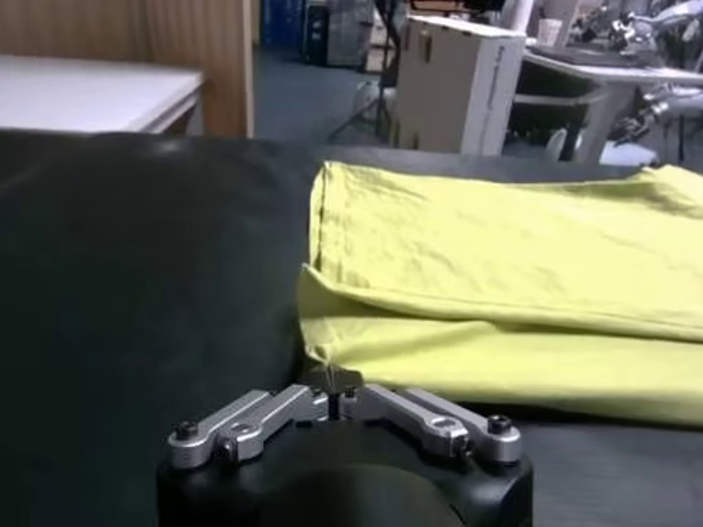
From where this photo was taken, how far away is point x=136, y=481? ~19.3 cm
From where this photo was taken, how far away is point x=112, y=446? ~20.6 cm
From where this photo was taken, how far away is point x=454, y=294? ~32.7 cm
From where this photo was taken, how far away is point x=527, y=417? ~26.9 cm
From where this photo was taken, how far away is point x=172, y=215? ~40.3 cm
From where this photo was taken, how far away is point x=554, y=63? ~143.1 cm
